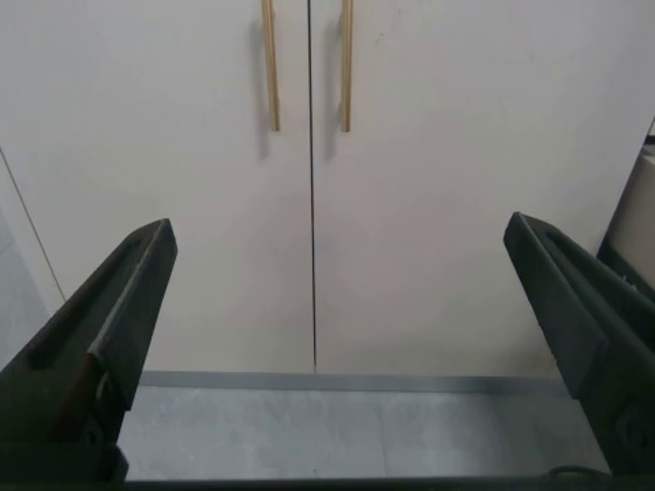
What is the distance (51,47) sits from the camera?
474 mm

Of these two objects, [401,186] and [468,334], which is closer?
[401,186]

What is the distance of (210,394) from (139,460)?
17.0 centimetres

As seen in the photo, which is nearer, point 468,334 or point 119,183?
point 119,183

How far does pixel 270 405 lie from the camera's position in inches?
34.02

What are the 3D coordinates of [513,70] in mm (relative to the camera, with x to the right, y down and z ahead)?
(205, -194, 503)

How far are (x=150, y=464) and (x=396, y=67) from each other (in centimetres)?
75.3

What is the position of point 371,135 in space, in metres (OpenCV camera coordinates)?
(0.052, -0.132, 0.542)

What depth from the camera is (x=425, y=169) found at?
57.0cm

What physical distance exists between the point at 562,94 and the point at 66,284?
0.72 metres

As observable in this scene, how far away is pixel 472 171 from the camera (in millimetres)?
573

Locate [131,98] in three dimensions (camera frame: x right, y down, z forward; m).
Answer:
(-0.228, -0.170, 0.509)

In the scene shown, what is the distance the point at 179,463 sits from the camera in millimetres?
774

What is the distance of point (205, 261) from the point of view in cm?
64.6

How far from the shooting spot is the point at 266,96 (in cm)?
51.2

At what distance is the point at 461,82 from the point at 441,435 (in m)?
0.62

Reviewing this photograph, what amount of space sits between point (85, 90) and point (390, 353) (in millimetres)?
599

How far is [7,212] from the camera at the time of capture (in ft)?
1.93

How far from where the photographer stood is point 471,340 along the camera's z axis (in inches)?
29.74

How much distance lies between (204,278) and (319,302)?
0.18 m
